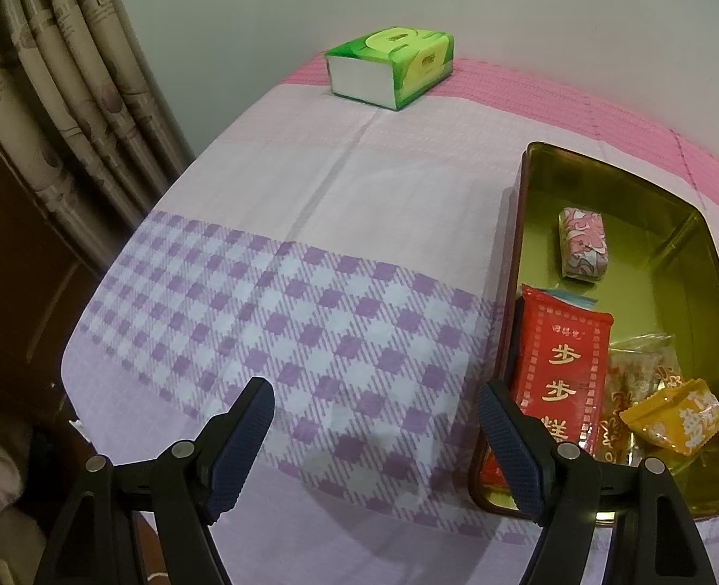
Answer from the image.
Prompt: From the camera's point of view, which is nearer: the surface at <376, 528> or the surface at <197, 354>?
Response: the surface at <376, 528>

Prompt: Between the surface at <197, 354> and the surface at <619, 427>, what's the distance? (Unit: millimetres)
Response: about 254 millimetres

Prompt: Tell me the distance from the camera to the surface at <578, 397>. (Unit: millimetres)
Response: about 130 millimetres

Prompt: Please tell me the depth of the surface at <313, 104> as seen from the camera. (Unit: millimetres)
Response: about 338 millimetres

